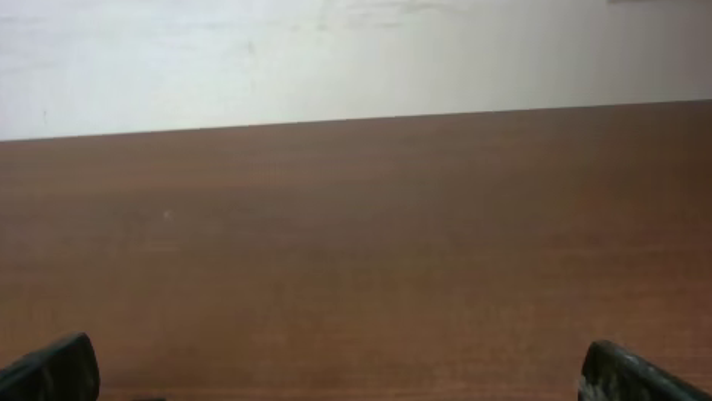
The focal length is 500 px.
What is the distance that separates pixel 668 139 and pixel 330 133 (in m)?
0.38

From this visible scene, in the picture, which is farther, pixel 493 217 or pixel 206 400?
pixel 493 217

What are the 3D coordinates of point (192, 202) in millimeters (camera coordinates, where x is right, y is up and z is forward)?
(-158, -1, 476)

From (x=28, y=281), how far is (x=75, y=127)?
0.29 m

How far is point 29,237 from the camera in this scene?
0.44 metres

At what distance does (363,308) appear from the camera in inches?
13.60

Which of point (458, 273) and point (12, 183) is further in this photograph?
point (12, 183)

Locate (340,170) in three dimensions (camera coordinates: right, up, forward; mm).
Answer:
(-16, 32, 517)

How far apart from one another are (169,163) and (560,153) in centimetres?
42.5

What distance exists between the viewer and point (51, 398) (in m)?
0.08

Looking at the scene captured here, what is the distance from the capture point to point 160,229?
1.434ft

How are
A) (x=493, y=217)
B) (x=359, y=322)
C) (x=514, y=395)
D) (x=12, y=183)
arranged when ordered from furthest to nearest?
(x=12, y=183) → (x=493, y=217) → (x=359, y=322) → (x=514, y=395)

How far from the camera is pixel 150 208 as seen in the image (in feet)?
1.54

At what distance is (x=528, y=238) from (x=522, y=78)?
0.28 m

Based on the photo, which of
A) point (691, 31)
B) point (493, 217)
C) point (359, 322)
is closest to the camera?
point (359, 322)

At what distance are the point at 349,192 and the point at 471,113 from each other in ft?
0.78

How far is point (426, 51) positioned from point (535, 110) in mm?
164

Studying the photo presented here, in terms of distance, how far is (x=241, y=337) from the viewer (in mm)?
326

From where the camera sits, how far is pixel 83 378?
9.0cm

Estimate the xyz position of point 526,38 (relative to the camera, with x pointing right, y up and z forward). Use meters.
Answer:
(0.200, 0.189, 0.579)

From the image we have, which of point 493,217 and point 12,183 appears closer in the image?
point 493,217

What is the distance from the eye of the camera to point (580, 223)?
1.378 ft

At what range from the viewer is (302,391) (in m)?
0.29
